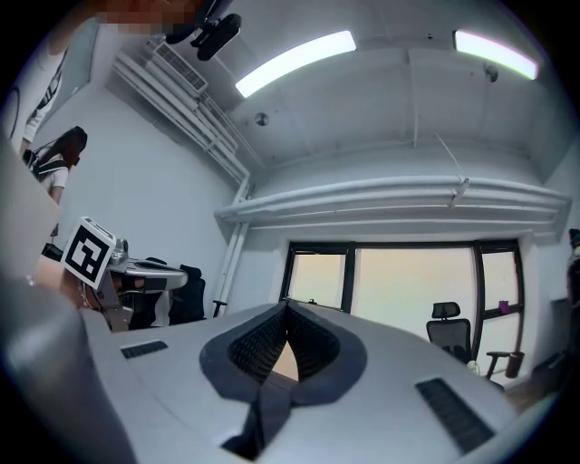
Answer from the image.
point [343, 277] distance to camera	1529 mm.
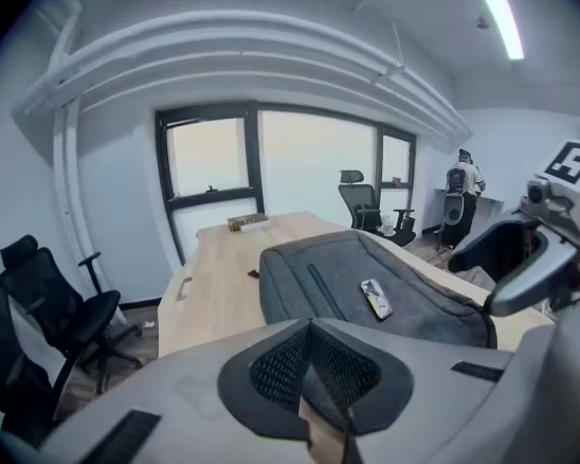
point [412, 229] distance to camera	2140 mm.
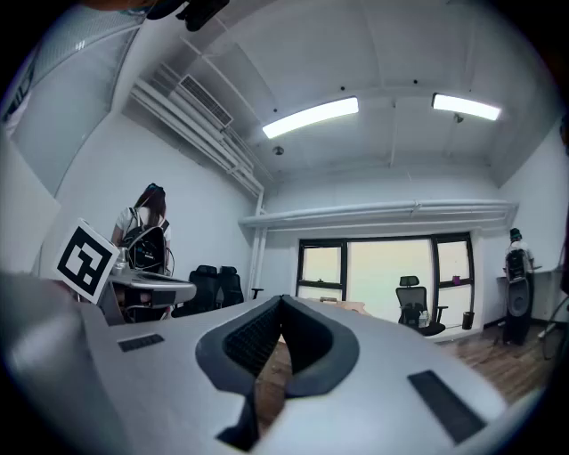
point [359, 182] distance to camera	2098 mm.
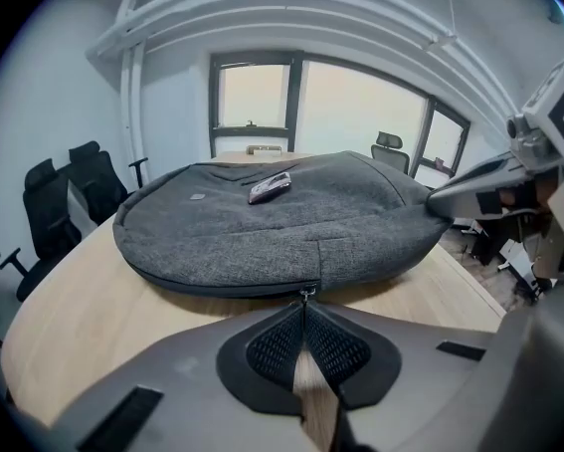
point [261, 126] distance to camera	1410 mm.
